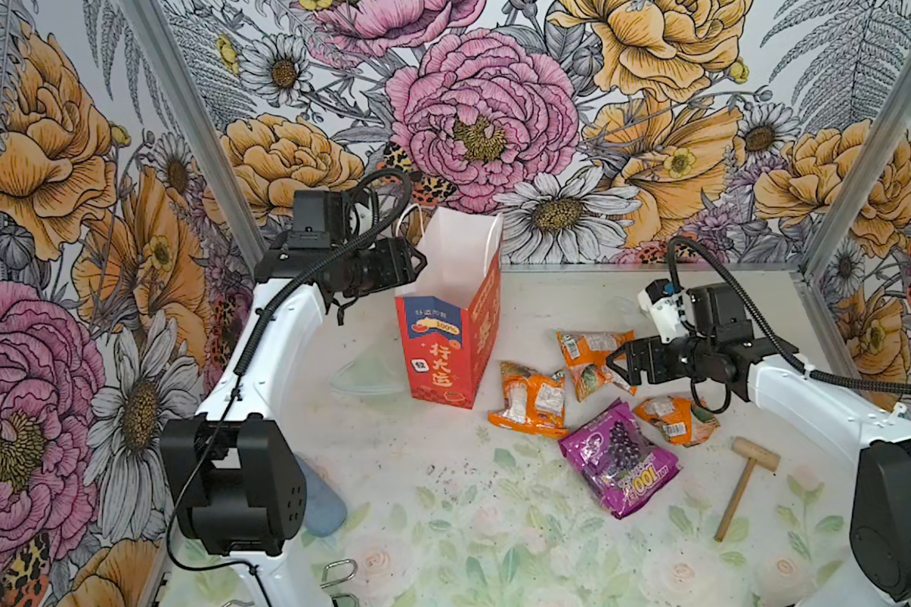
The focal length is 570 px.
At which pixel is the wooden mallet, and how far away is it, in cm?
(756, 454), 94.2 cm
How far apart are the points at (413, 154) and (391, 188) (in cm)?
9.5
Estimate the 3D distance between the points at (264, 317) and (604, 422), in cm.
54.2
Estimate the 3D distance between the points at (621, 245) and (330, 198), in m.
0.712
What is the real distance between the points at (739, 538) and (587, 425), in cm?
28.6
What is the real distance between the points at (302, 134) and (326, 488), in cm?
62.0
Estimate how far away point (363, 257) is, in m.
0.761
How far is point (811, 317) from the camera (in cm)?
118.3
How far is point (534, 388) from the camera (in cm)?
99.3
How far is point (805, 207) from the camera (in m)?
1.163
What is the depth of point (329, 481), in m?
0.934
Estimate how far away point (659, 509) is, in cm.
90.4
